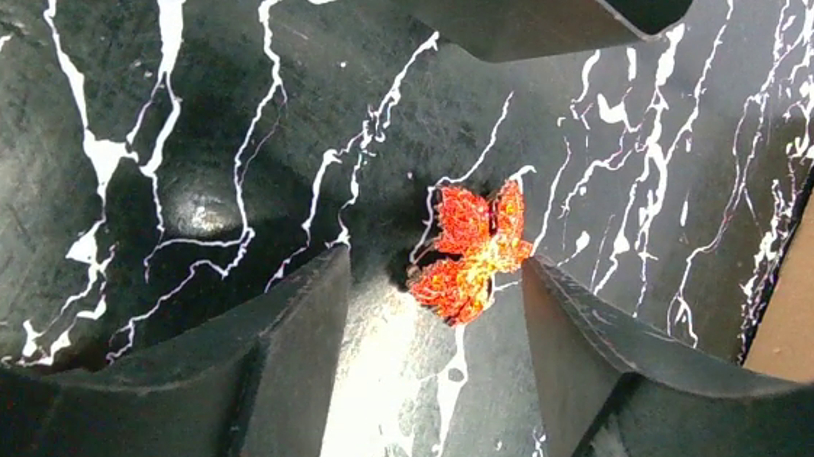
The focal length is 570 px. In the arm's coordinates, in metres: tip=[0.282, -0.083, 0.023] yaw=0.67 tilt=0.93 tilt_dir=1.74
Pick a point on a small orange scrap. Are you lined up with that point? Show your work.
Small orange scrap: at (481, 240)
Going straight down, the gripper lands at: (401, 256)
Gap right in the picture ≈ 0.022 m
Gap up in the picture ≈ 0.005 m
Picture right, in the arm's axes = (cos(yaw), sin(yaw)) = (cos(0.67), sin(0.67)) = (0.784, 0.621)
Picture up, in the arm's axes = (-sin(yaw), cos(yaw)) = (-0.621, 0.784)
Move = gap right * picture right + gap up * picture up = 0.022 * (0.784, 0.621) + 0.005 * (-0.621, 0.784) = (0.014, 0.018) m
Goal = tip + move = (0.282, -0.083) + (0.014, 0.018) = (0.296, -0.065) m
Length of the move = sqrt(0.014^2 + 0.018^2) = 0.023 m
Lined up (within 0.02 m)? 0.023 >= 0.02, so no
